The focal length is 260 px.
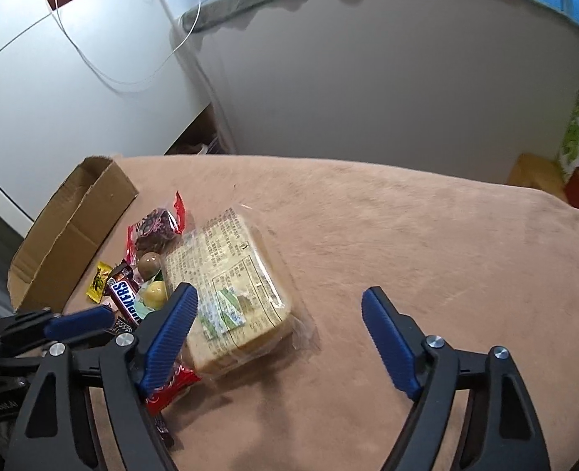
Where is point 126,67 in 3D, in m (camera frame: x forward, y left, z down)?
(0.431, 0.396, -0.407)

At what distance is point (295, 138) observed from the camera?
2.523 ft

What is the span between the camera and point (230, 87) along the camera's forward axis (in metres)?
0.67

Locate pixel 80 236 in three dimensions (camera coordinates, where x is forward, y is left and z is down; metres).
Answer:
(0.241, 0.260, 0.006)

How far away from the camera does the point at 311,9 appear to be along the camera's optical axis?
1.313 feet

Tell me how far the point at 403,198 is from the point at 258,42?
0.58m

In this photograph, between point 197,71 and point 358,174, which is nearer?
point 358,174

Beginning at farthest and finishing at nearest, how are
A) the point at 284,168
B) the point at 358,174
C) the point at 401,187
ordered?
the point at 284,168 → the point at 358,174 → the point at 401,187

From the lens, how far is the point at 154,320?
0.08 metres

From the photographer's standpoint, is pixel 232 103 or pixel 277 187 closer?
pixel 277 187

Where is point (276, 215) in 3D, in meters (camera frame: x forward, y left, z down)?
(0.230, 0.012, -0.018)

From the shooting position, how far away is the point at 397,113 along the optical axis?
56.1 centimetres

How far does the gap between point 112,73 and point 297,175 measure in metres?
0.55

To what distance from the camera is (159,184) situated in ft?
1.01

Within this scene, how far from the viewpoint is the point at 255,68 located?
1.929ft

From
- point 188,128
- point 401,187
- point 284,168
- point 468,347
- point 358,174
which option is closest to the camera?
point 468,347

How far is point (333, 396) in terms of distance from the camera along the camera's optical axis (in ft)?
0.46

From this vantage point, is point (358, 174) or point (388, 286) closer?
point (388, 286)

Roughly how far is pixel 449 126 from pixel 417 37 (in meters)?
0.25

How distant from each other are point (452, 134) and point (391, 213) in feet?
1.78

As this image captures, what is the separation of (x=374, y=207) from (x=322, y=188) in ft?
0.17

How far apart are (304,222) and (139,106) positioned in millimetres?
580

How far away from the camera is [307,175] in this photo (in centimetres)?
24.7
